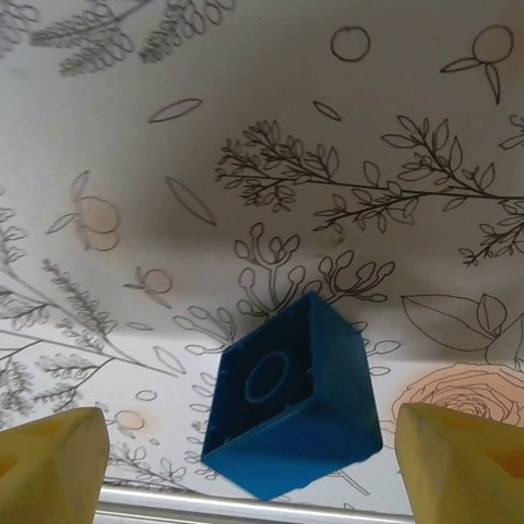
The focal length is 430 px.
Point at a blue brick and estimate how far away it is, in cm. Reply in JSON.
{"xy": [293, 417], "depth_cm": 7.7}
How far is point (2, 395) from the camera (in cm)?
13.1
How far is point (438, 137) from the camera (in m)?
0.077
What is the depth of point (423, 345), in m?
0.103
